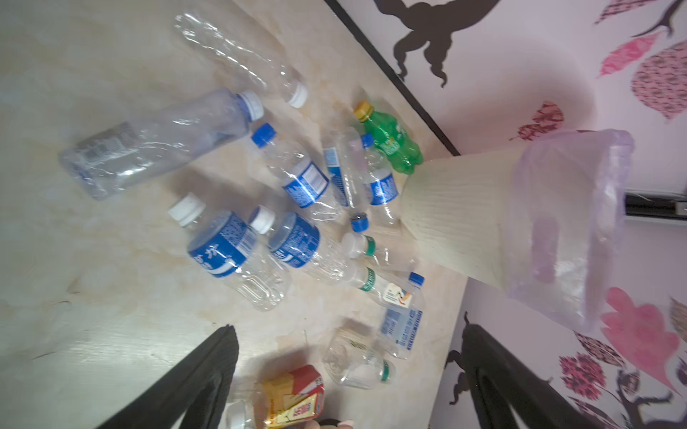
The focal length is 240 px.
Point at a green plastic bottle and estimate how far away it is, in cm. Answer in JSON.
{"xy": [394, 143], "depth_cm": 42.0}
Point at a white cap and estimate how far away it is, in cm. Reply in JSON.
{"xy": [189, 207], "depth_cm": 25.5}
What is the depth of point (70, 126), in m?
0.230
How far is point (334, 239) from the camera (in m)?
0.429
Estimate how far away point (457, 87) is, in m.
0.507
